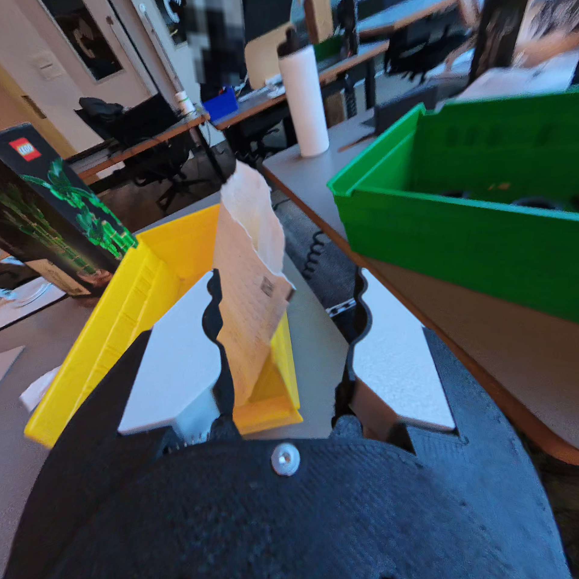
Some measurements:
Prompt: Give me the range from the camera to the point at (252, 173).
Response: About 0.254 m from the camera.

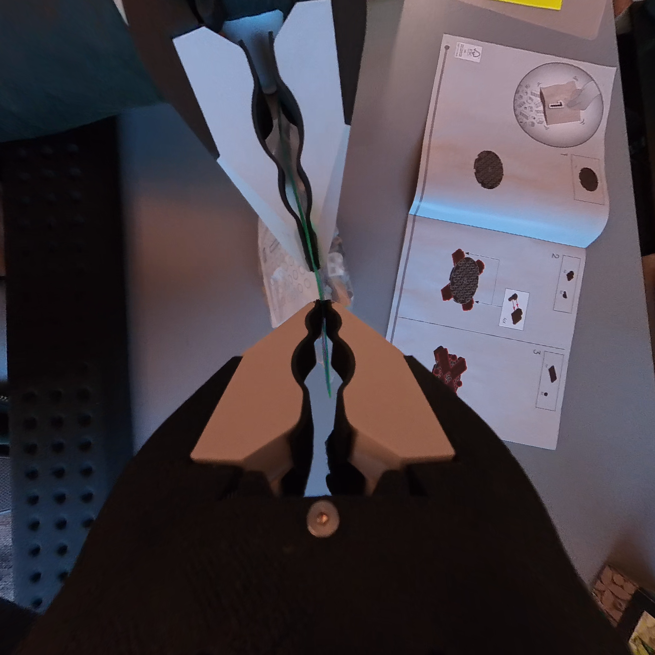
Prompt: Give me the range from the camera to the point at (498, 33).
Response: About 0.277 m from the camera.

